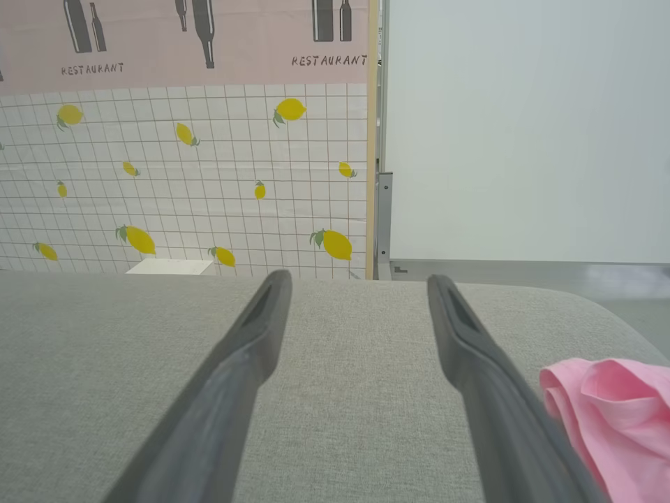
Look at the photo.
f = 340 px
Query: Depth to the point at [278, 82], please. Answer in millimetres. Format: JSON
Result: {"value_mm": 813}
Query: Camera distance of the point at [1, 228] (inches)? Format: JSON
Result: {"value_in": 43.1}
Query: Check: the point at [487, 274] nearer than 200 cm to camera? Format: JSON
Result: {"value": true}
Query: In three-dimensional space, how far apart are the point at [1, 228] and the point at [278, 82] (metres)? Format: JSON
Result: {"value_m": 1.021}
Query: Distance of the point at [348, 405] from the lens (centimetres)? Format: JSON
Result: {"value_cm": 26.7}
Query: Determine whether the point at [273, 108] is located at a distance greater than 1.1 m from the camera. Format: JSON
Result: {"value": false}
